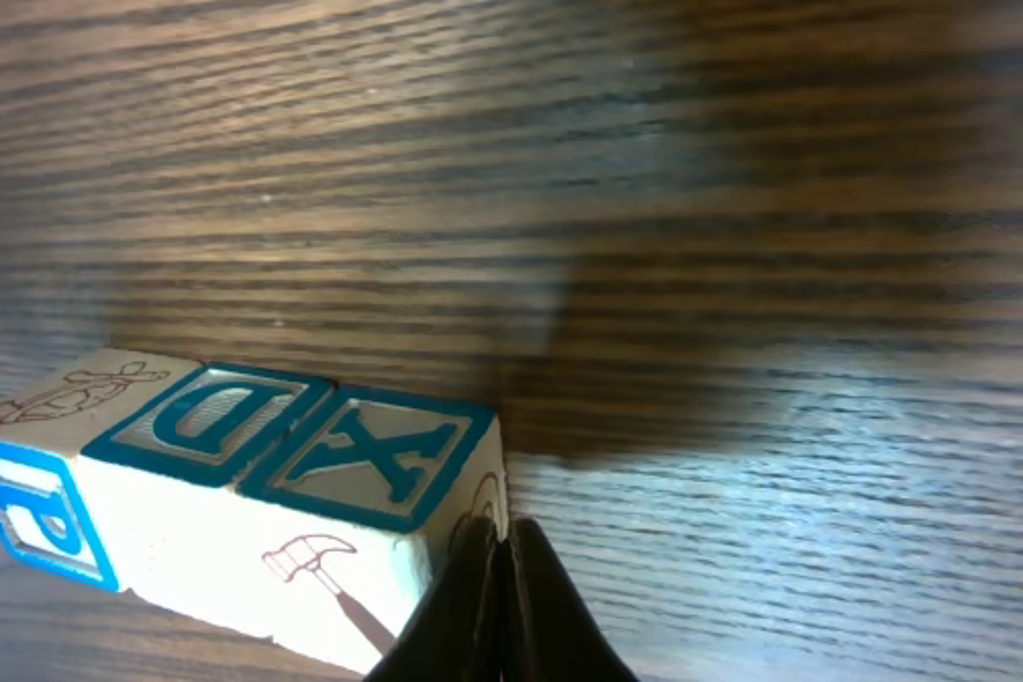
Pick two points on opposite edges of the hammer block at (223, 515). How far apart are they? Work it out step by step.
Actual size ≈ 4.2 cm
Edge pixels: (206, 620), (248, 368)
Size in pixels = √((248 − 206)² + (620 − 368)²) = 255 px
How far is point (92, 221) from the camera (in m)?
0.12
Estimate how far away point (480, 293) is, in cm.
9.8
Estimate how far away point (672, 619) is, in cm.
11.2
